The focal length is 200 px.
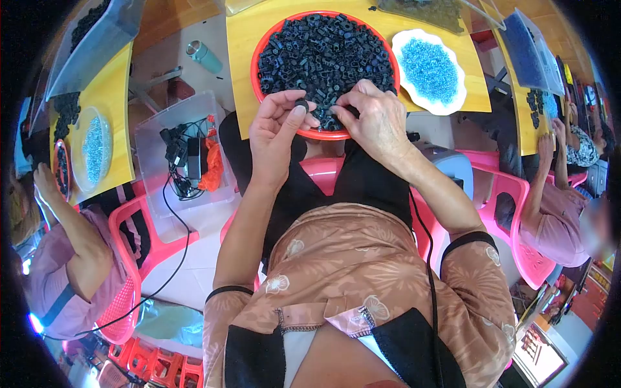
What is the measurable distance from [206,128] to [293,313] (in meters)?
0.59

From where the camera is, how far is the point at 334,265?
0.870ft

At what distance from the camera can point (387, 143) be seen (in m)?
0.24

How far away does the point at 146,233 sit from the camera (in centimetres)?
49.9

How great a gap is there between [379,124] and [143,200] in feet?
2.43

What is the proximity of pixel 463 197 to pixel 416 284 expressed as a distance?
0.16 metres

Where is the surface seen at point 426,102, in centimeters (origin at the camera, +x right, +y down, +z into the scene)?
(20.6, -17.6, 30.1)

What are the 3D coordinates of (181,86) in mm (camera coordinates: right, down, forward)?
(-594, -488, 638)

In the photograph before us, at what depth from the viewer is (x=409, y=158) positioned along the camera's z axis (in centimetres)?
24.6

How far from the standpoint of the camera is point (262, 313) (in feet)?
0.67

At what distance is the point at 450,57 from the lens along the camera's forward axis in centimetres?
27.1

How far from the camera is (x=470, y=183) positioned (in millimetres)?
577

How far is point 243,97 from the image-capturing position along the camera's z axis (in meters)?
0.29

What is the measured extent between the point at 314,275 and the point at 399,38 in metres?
0.43

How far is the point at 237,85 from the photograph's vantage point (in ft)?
0.93

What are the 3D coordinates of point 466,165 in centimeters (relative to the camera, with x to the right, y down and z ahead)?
(55.8, -11.9, 58.6)

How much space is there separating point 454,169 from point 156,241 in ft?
3.62
